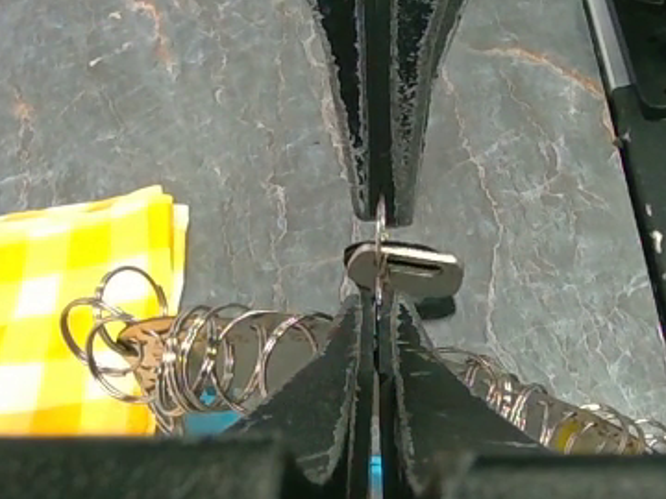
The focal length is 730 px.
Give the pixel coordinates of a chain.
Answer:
[561, 413]

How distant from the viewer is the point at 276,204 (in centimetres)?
39.3

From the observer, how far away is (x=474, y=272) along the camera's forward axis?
34.1 cm

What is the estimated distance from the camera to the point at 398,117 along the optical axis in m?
0.13

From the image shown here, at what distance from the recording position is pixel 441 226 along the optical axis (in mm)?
359

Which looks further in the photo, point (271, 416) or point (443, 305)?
point (443, 305)

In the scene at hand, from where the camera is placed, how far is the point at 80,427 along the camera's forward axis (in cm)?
34.2

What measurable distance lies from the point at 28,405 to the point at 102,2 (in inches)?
12.29

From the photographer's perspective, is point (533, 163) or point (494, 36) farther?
point (494, 36)

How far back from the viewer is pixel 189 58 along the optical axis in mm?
477

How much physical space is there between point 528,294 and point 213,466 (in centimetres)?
30.9

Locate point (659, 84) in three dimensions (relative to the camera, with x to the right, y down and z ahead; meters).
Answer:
(0.169, -0.086, 0.359)

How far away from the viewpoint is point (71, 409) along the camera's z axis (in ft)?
1.15

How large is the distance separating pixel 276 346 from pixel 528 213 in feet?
0.75

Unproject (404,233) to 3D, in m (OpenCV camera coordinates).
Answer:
(0.036, -0.008, 0.363)

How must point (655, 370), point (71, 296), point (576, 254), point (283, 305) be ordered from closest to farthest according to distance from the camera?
point (655, 370) < point (576, 254) < point (283, 305) < point (71, 296)

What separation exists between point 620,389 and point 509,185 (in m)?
0.12

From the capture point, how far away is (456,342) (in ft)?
1.06

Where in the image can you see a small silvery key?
(407, 270)
